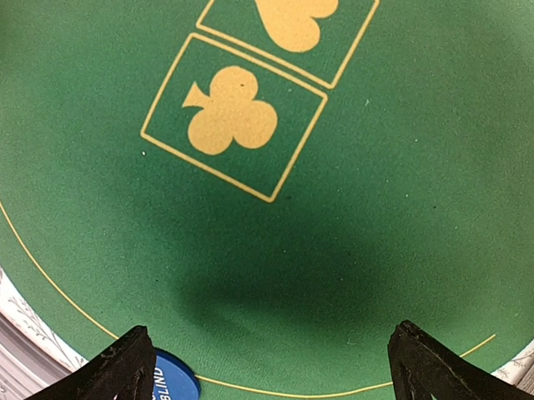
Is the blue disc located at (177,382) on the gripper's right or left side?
Left!
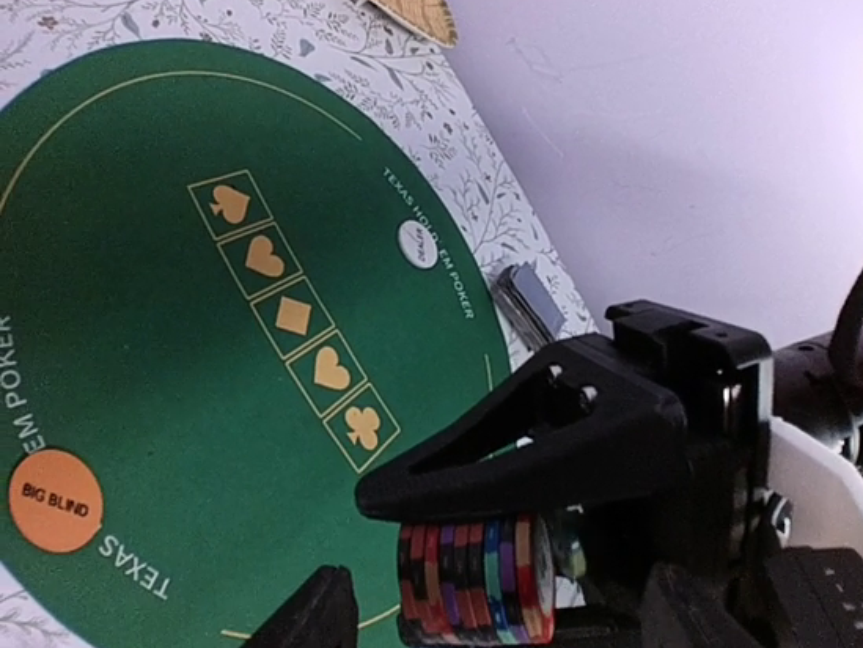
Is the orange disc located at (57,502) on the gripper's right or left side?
Left!
